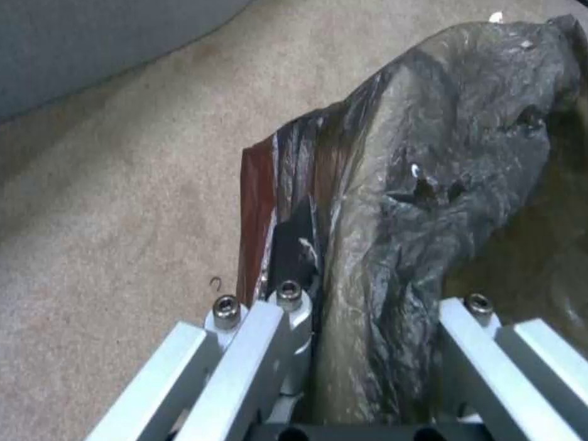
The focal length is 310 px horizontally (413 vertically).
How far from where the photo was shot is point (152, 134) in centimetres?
45.6

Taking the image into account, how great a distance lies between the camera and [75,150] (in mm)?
415

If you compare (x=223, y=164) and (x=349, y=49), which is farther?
(x=349, y=49)

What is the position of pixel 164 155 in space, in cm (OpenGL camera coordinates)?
(-18.9, 7.1, -44.6)

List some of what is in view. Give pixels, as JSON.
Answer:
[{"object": "dark crinkled bag", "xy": [431, 184]}]

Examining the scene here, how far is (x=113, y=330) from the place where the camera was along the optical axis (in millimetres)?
339

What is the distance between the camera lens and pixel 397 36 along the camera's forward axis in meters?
0.728

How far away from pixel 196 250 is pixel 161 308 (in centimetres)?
7.0

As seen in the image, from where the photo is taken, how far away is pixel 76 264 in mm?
357

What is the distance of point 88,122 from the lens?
437 mm

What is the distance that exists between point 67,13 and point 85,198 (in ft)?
0.565

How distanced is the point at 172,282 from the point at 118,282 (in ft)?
0.201

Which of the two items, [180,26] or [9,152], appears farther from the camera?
[180,26]

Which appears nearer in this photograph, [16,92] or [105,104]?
[16,92]

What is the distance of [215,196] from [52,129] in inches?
9.28

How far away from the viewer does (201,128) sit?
482 mm

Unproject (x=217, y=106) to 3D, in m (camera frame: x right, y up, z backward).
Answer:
(-0.127, 0.142, -0.508)

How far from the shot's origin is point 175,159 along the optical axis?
448mm
